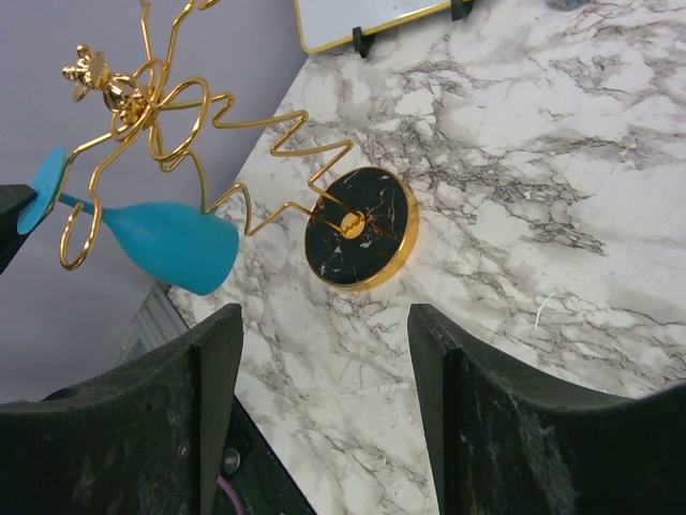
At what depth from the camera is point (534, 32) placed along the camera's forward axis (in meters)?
0.46

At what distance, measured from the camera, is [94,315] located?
2.373 feet

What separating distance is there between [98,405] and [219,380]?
0.06 metres

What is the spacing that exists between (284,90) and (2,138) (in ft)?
1.37

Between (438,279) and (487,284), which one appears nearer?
(487,284)

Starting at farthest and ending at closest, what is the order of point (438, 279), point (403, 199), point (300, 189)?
point (300, 189) > point (403, 199) > point (438, 279)

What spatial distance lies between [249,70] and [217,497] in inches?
24.74

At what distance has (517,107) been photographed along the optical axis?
0.45m

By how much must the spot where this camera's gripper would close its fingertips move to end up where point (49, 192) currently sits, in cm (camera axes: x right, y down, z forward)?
(-21.7, -6.9, 16.7)

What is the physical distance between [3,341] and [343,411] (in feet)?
1.84

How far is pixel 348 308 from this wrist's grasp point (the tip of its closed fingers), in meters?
0.35

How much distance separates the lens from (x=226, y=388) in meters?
0.12

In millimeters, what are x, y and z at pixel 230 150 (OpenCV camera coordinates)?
(-198, -189, 732)

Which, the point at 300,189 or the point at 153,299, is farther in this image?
the point at 153,299

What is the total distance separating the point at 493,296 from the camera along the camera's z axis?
404 millimetres

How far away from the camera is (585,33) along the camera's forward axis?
42.7 centimetres

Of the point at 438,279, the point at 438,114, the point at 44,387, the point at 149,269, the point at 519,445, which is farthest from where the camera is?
the point at 44,387

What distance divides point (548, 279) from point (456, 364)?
32.6cm

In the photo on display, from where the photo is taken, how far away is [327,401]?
480mm

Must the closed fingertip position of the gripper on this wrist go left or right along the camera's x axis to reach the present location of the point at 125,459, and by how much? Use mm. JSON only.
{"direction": "left", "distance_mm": 29}

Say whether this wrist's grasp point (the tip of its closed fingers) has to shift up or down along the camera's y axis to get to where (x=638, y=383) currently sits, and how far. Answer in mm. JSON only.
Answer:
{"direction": "down", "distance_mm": 77}

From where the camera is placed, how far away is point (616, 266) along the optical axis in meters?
0.35

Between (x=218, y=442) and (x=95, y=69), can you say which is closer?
(x=218, y=442)

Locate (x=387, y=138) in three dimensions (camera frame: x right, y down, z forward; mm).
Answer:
(55, -155, 542)

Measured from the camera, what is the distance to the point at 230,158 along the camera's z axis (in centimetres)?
73.8

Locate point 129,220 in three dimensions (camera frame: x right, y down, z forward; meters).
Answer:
(-0.193, -0.035, 0.374)

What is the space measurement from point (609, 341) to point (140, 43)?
662 millimetres
